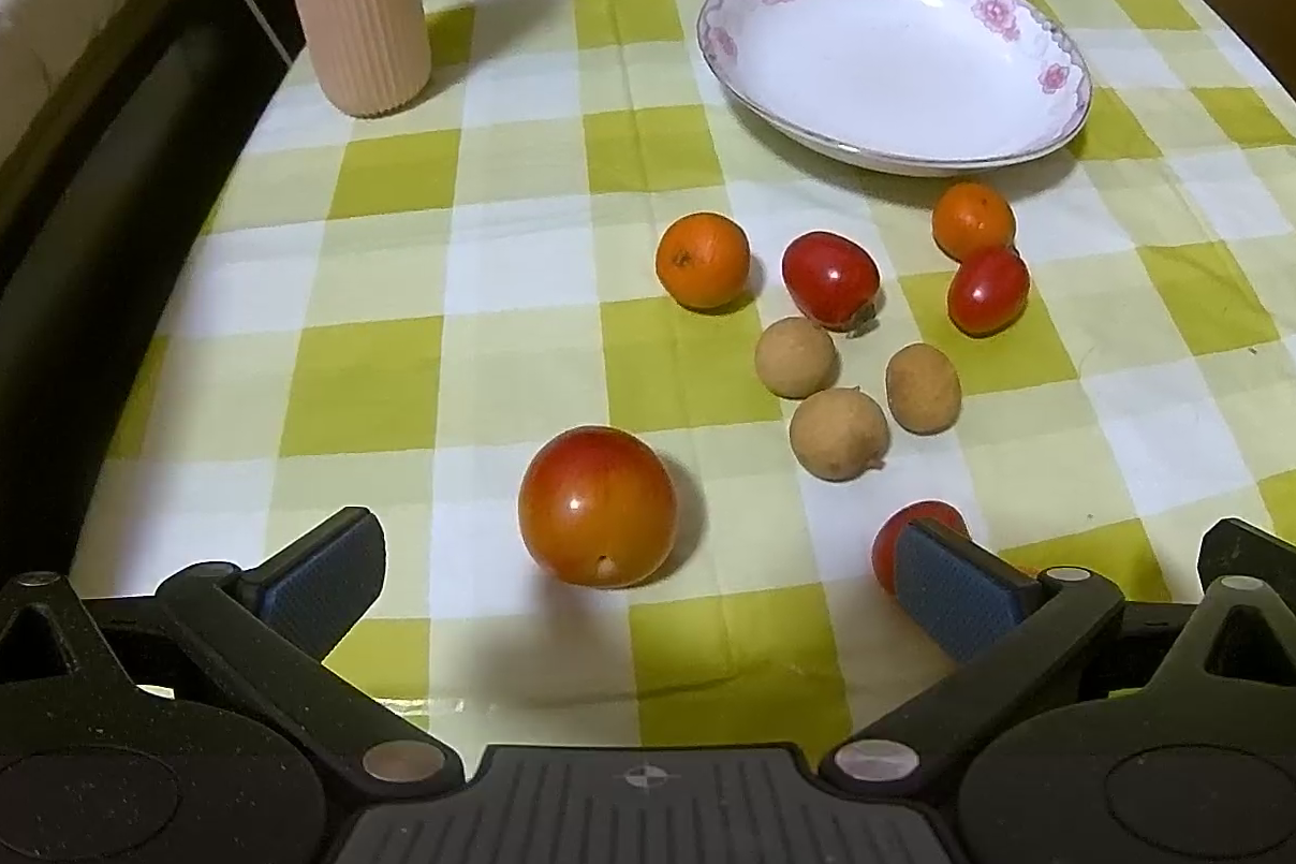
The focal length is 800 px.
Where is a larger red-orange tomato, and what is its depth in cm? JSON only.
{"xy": [595, 502], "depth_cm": 19.8}
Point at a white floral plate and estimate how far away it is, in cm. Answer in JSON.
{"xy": [894, 61], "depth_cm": 36.8}
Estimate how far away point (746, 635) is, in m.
0.210
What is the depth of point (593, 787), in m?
0.057
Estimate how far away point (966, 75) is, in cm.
36.1
